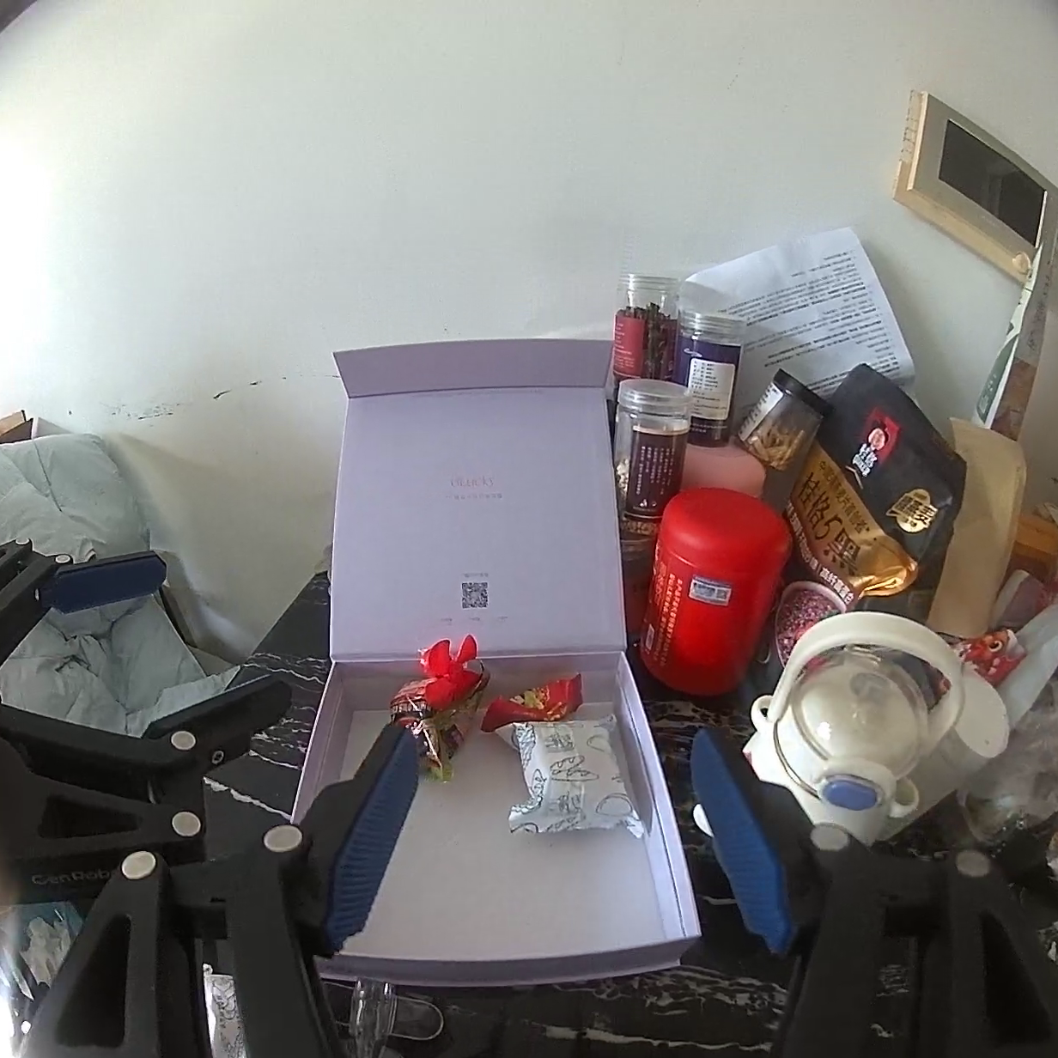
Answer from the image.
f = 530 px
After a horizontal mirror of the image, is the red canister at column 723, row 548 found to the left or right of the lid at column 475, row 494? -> left
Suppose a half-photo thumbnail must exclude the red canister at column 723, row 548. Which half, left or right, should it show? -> left
